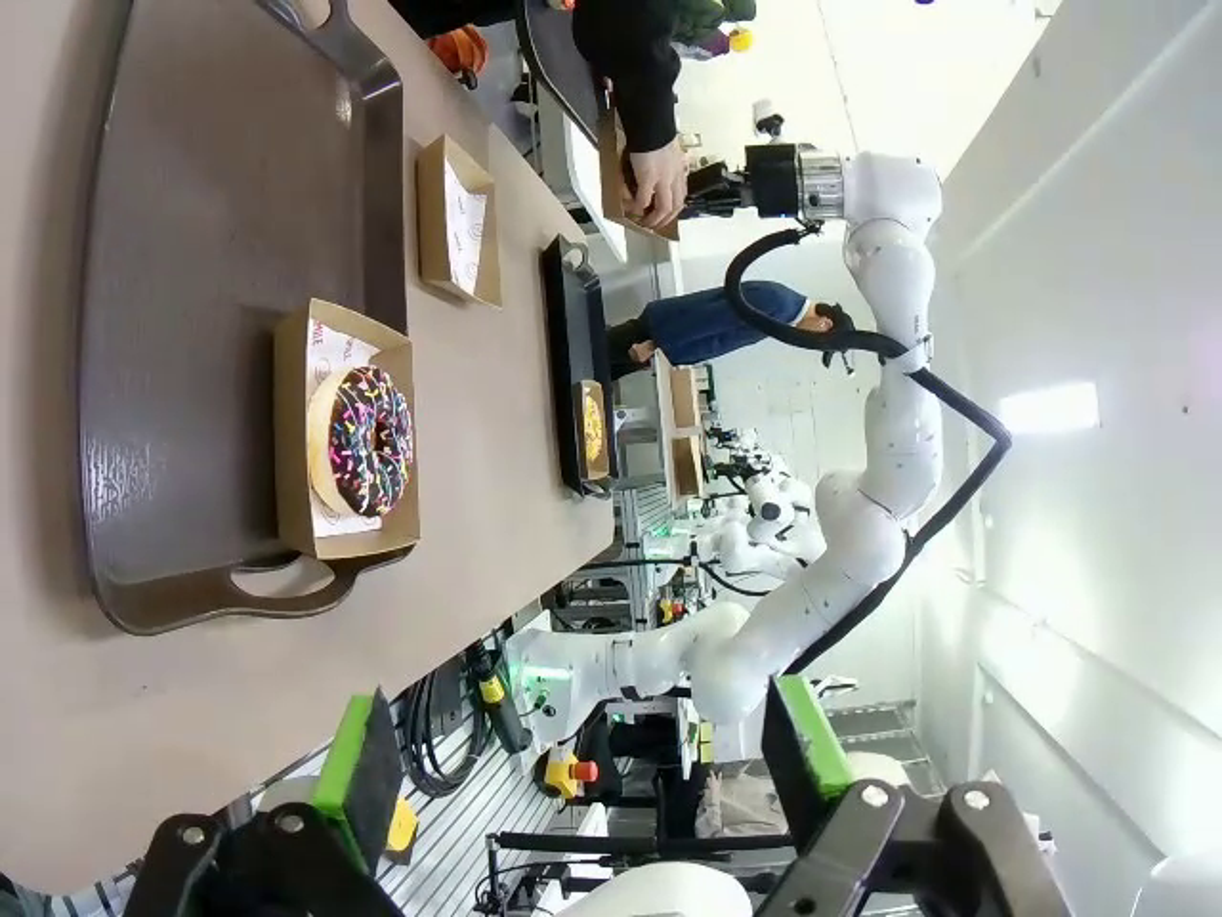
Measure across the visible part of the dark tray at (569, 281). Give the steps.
Real size: about 39.8 cm
Edges: (569, 244), (591, 493)
Size in the image = sqrt((591 - 569)^2 + (493 - 244)^2) = 250 px
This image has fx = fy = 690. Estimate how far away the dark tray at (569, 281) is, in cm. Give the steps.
Distance from the camera = focal length * real size / size in the image = 690 * 39.8 / 250 = 109.8 cm
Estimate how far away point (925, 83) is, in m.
3.829
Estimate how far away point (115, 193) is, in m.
0.246
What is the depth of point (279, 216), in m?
0.377
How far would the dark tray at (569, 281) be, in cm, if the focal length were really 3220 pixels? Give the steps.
Distance from the camera = focal length * real size / size in the image = 3220 * 39.8 / 250 = 512.6 cm
